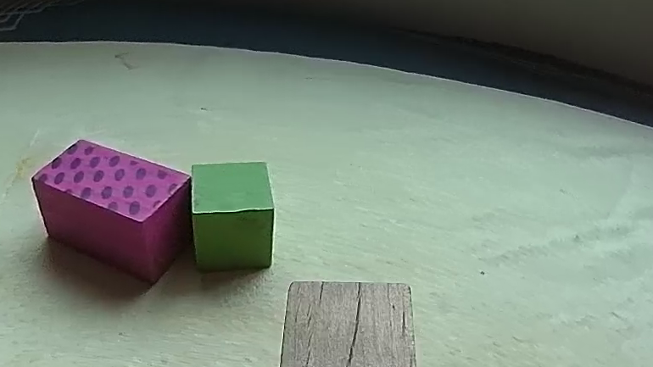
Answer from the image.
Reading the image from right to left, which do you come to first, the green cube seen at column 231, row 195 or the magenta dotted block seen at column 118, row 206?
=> the green cube
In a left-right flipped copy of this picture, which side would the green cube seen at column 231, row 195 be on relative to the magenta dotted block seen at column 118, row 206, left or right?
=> left
